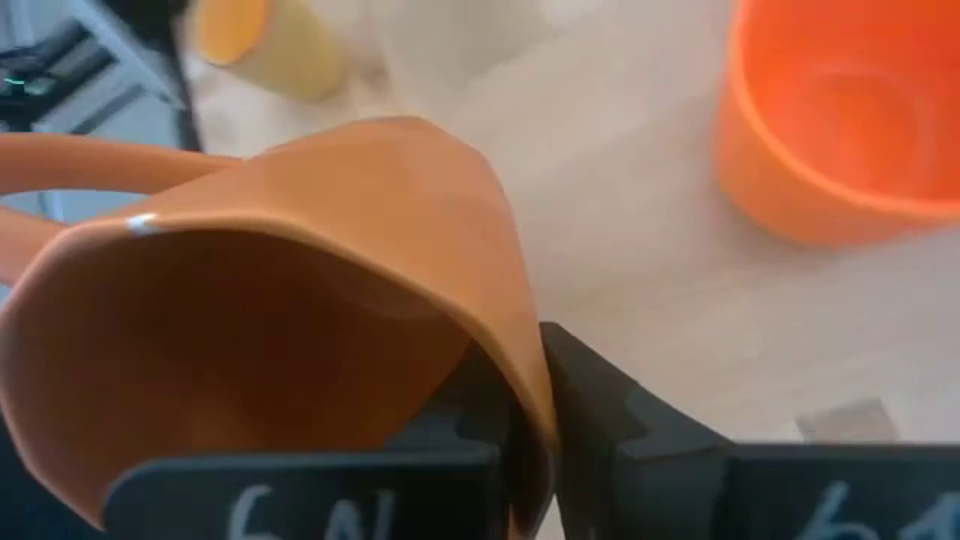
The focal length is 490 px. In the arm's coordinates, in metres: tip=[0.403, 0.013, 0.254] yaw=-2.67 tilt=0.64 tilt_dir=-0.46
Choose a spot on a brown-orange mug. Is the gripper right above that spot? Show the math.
Brown-orange mug: pixel (285, 345)
Spot straight below the gripper: (608, 346)
Offset right in the image ≈ -0.070 m
Offset up in the image ≈ 0.001 m
Image right, in the arm's axes = (cos(yaw), sin(yaw)) = (cos(-2.67), sin(-2.67)) = (-0.891, -0.454)
Image up, in the arm's axes = (-sin(yaw), cos(yaw)) = (0.454, -0.891)
Move = offset right × image right + offset up × image up = -0.070 × (-0.891, -0.454) + 0.001 × (0.454, -0.891) = (0.063, 0.031) m
Target = tip + move = (0.403, 0.013) + (0.063, 0.031) = (0.466, 0.044) m
Length of the move = √(0.063² + 0.031²) = 0.070 m
Lined up (within 0.02 m)? 0.070 ≥ 0.02, so no
